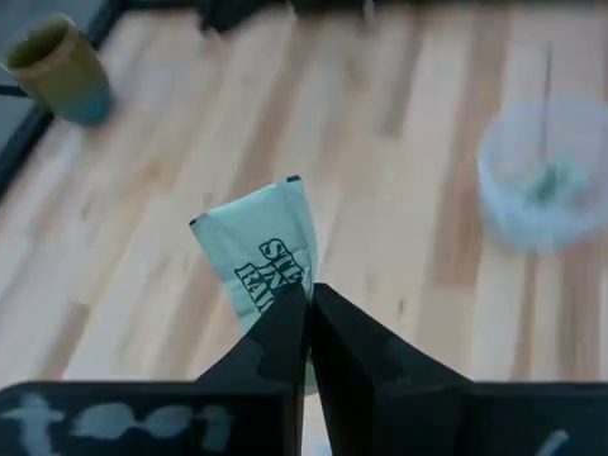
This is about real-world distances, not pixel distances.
How far are the spot at pixel (234, 50) and the spot at pixel (559, 164) from each other? Roughly is fine. Spell it out.
Answer:
Forty-three centimetres.
Please tell me the depth of the spot at pixel (559, 164) as seen from the camera. Roughly is fine. Spell it out.
Answer:
Thirty-eight centimetres.
Camera-to-spot at pixel (175, 378) range? Roughly is fine. Spell it out.
Answer:
Thirty-six centimetres.
quick q: the spot at pixel (234, 50) farther from cam than the spot at pixel (58, 37)?
Answer:
Yes.
Could you estimate how far the spot at pixel (191, 74) is from the camera? Roughly is fine. Spell it out.
Answer:
Fifty-seven centimetres.
How far do you reckon the spot at pixel (347, 132) is from the spot at pixel (98, 150)? Roughly is fine. Spell it out.
Answer:
Thirty-three centimetres.
how far is the spot at pixel (175, 378) from the spot at pixel (58, 37) in real life
Roughly is fine. Spell it out.
Answer:
Forty-three centimetres.
